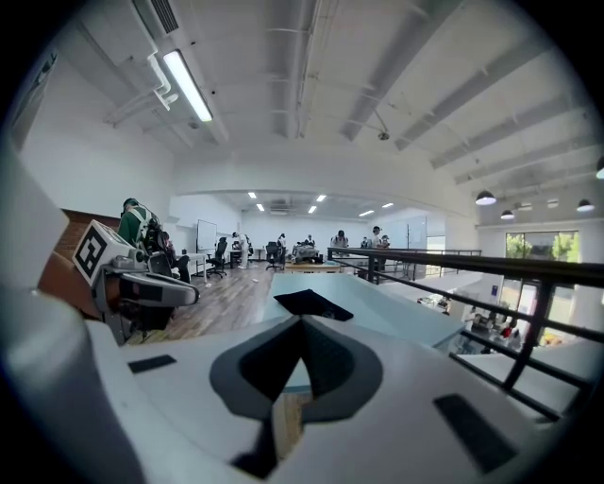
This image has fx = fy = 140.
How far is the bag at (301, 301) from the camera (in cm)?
70.4
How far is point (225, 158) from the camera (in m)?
2.650
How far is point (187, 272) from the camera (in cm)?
222.9
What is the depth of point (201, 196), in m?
3.795
